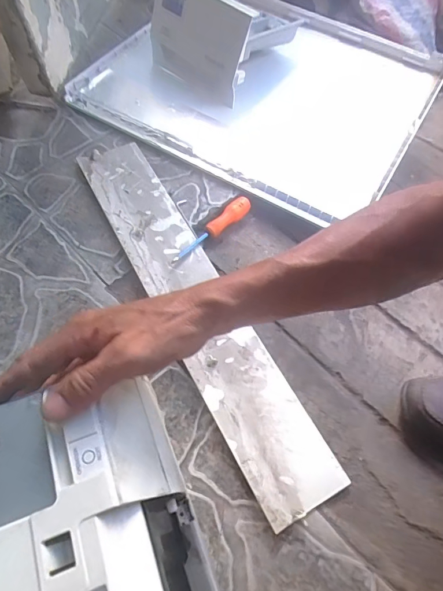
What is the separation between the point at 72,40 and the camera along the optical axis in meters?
0.761

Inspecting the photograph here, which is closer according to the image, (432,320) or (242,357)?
(242,357)

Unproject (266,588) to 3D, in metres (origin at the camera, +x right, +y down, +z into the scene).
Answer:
(0.047, 0.305, 0.414)

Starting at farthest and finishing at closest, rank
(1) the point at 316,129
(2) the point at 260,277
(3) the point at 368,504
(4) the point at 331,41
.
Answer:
(1) the point at 316,129, (4) the point at 331,41, (3) the point at 368,504, (2) the point at 260,277

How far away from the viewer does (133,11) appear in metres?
1.011

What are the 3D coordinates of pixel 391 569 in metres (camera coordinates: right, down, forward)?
(0.185, 0.298, 0.433)

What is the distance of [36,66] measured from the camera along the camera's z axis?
2.236 feet

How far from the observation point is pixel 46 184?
67.3 centimetres

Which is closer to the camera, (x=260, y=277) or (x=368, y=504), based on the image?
(x=260, y=277)

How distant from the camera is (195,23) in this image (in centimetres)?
71.8

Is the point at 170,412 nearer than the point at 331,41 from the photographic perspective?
Yes

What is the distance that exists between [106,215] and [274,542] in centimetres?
50.4

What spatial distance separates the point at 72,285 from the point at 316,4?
1.651m

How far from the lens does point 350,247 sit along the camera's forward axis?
326 millimetres

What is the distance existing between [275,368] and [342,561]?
22.2 cm

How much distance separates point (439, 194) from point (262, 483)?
1.144ft

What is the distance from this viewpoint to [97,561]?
23.3 cm

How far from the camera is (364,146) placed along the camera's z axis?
3.399 feet

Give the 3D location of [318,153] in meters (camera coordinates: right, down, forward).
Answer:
(0.265, -0.387, 1.085)

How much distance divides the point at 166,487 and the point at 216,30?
0.729 metres

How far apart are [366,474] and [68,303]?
1.473 feet

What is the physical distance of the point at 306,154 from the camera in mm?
1093

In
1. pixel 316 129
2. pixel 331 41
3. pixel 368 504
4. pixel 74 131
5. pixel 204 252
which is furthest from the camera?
pixel 316 129
